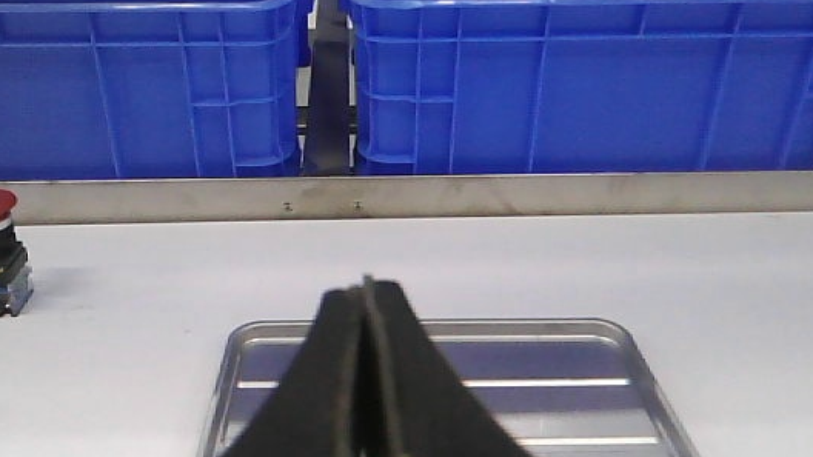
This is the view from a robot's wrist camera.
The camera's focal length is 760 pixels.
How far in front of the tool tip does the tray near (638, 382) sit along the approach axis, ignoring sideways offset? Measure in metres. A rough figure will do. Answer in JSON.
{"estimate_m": 0.25}
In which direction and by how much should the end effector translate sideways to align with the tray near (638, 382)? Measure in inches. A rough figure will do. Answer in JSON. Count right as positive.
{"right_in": 6}
